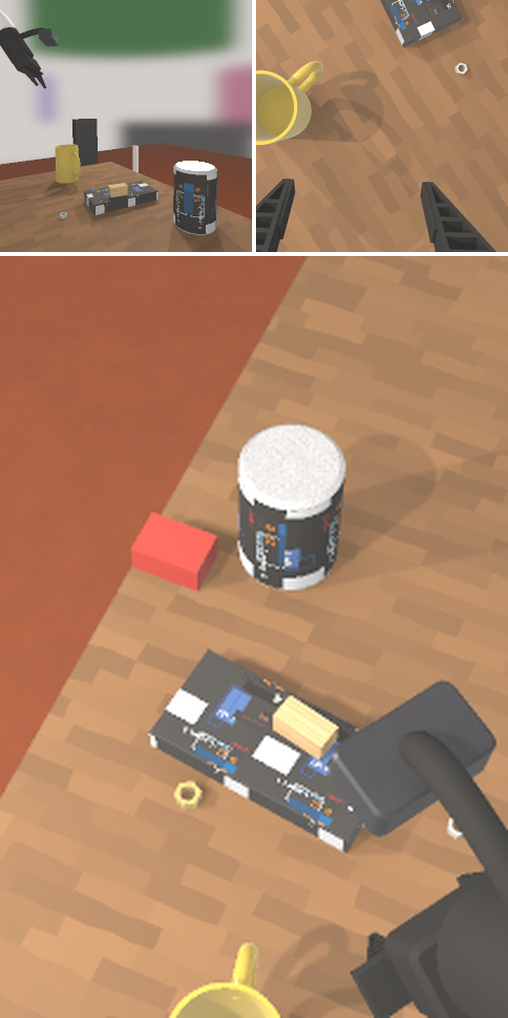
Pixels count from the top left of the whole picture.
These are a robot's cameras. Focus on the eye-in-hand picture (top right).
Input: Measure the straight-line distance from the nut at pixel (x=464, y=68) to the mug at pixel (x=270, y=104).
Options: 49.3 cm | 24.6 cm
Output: 24.6 cm
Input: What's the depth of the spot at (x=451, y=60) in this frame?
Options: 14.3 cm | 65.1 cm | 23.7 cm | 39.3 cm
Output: 39.3 cm
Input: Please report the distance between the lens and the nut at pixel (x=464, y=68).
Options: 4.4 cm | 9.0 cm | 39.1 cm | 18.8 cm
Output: 39.1 cm
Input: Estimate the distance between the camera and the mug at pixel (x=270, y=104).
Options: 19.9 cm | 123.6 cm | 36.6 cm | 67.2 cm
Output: 36.6 cm
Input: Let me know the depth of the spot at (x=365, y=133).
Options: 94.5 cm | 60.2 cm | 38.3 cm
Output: 38.3 cm
